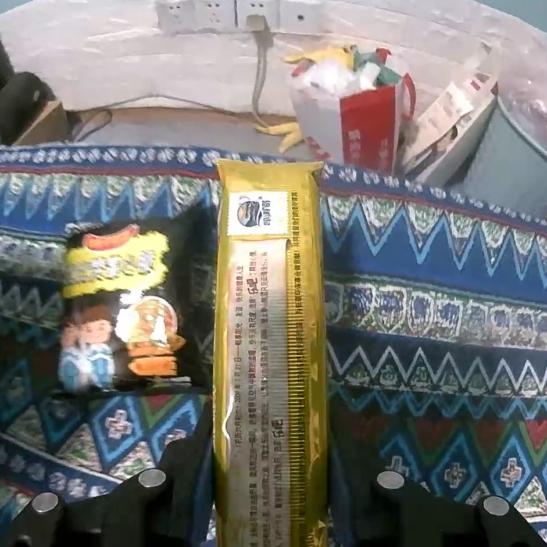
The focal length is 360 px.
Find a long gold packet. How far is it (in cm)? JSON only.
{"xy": [270, 354], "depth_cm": 9.8}
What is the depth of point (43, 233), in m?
0.204
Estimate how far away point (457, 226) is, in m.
0.189
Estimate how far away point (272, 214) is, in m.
0.109
